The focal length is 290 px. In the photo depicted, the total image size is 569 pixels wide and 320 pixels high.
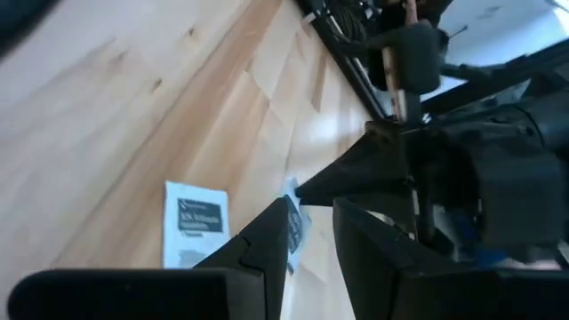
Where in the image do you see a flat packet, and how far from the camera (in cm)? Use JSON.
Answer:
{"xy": [196, 221], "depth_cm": 18.8}

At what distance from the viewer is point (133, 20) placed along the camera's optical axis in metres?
0.202

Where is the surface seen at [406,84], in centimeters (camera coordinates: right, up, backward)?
(7.1, 4.6, -16.8)

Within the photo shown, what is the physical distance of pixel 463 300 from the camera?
0.132ft

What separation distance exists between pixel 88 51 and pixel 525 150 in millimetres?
248

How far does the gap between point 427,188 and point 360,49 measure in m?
0.453

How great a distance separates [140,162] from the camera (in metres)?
0.171

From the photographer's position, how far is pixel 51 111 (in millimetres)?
141

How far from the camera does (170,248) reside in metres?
0.167

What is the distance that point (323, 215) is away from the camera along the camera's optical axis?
32.6cm

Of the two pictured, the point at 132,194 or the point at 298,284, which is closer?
the point at 132,194

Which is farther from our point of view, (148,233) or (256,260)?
(148,233)

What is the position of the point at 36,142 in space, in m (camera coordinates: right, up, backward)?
(-0.116, 0.009, -0.132)

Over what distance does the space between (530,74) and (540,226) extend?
54.0cm

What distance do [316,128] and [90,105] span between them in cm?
27.9

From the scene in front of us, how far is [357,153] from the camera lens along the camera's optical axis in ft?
0.659

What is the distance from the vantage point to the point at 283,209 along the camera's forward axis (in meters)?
0.094

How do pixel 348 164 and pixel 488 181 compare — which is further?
pixel 348 164
